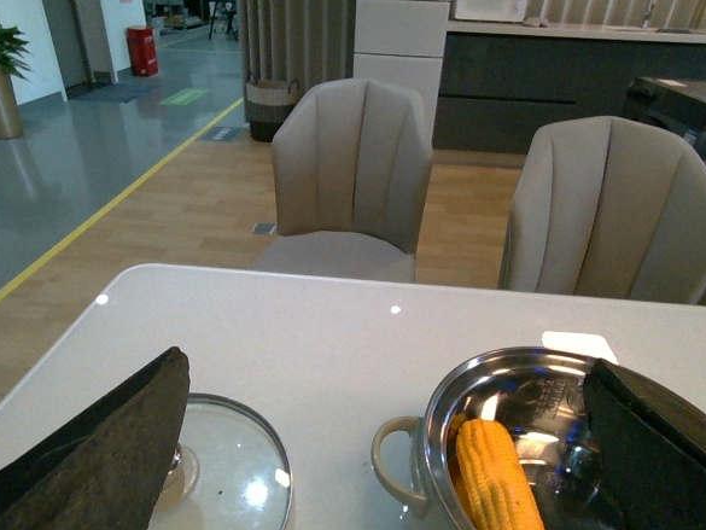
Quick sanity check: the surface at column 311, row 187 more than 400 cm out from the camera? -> no
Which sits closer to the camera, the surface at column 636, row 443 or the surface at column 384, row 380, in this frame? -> surface at column 636, row 443
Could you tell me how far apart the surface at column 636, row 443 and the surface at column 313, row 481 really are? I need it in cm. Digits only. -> 43.6
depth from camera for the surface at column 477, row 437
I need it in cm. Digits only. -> 39.4
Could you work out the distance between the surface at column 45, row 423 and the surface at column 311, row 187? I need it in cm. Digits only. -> 110.5
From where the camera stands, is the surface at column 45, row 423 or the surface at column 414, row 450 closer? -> surface at column 414, row 450
